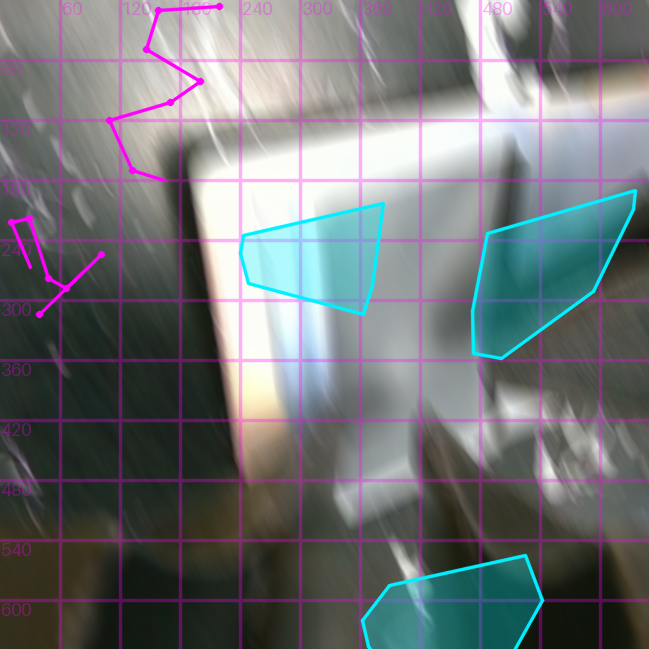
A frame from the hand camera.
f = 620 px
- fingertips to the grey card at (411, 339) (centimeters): 2.2
